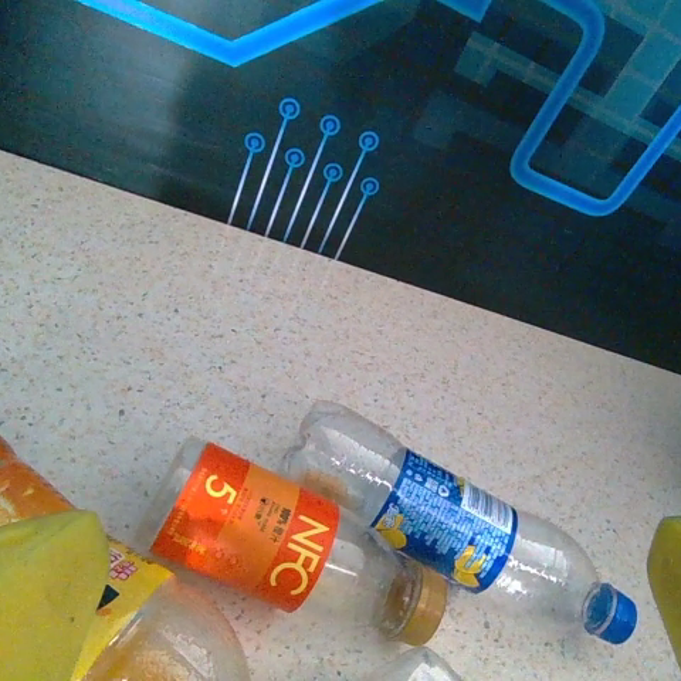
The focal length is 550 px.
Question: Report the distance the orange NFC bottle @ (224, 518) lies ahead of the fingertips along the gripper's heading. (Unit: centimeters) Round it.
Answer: 12 cm

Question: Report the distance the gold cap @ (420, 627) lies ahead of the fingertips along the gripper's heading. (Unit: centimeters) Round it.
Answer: 12 cm

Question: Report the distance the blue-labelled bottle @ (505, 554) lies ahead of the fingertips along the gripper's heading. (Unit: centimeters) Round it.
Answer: 16 cm

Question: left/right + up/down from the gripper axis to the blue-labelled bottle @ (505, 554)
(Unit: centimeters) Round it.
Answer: 7 cm to the right, 18 cm down

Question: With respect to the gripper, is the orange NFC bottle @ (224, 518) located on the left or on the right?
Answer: left

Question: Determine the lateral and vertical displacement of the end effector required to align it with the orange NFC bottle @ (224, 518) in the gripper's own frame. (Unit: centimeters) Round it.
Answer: 7 cm to the left, 11 cm down

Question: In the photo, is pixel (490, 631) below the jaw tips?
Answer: yes

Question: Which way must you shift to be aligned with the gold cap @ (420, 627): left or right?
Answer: right

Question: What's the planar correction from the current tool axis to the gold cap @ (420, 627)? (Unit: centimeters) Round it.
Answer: 2 cm to the right, 19 cm down

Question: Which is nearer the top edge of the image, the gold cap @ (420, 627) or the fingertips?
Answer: the fingertips

